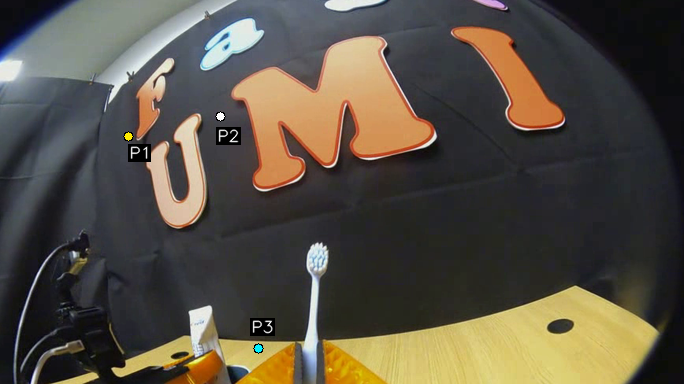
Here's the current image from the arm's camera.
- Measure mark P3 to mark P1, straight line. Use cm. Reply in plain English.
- It's about 91.1cm.
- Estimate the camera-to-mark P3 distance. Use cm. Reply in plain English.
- Its depth is about 45.8cm.
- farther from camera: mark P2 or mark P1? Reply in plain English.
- Mark P1 is further.
